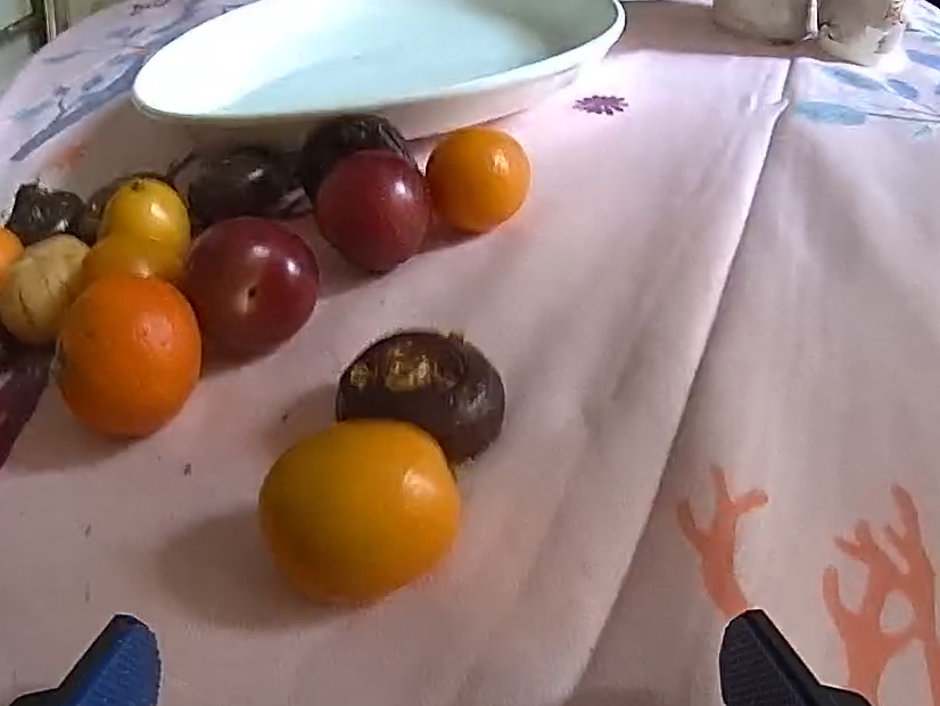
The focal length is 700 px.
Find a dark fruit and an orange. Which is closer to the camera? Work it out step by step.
Dark fruit: pixel (421, 376), depth ≈ 16.6 cm
Orange: pixel (359, 507), depth ≈ 13.1 cm
Compare the depths: 13.1 < 16.6
Closer: orange
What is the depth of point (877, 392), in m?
0.163
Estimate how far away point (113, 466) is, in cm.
18.5
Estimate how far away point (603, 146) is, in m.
0.269
